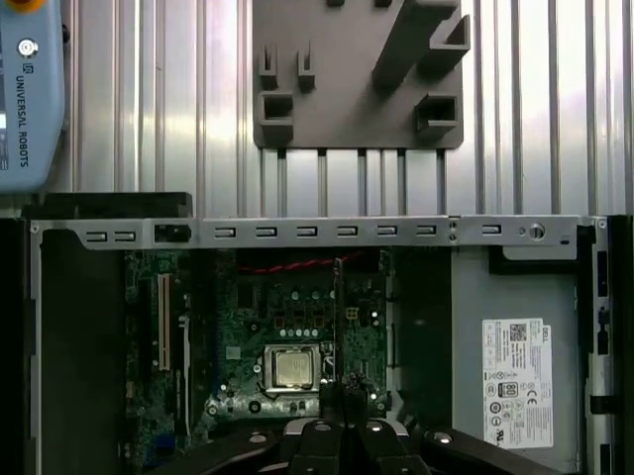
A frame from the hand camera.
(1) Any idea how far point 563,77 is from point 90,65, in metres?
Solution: The direct distance between point 563,77 and point 90,65 works out to 0.472 m.
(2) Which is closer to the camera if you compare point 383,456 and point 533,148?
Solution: Looking at point 383,456 and point 533,148, the camera sits closer to point 383,456.
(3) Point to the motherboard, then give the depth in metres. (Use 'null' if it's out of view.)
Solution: 287,307, 0.369 m
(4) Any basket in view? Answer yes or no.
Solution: No
